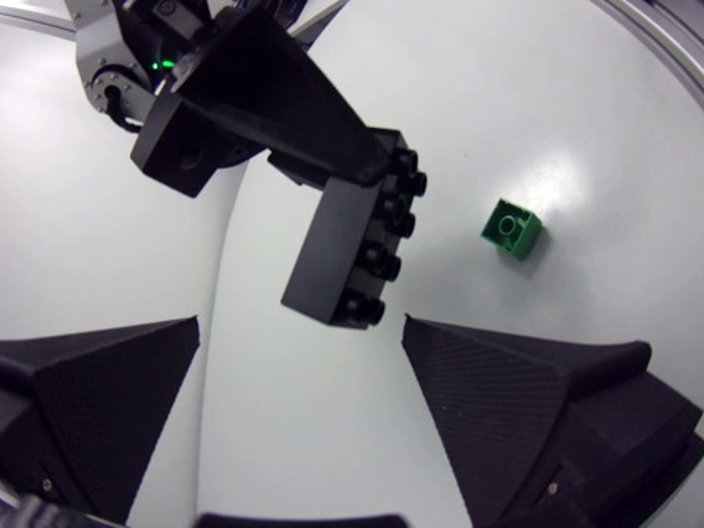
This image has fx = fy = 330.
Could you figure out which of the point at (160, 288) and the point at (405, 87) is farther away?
The point at (160, 288).
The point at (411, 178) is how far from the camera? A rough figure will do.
Approx. 0.11 m.
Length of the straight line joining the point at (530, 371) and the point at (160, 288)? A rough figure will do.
Approx. 0.79 m.
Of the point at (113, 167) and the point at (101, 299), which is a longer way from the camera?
The point at (113, 167).
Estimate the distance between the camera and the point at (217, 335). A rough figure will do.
Approx. 0.66 m.
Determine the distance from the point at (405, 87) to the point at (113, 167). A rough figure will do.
Approx. 0.76 m.
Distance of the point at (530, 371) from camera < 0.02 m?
No.
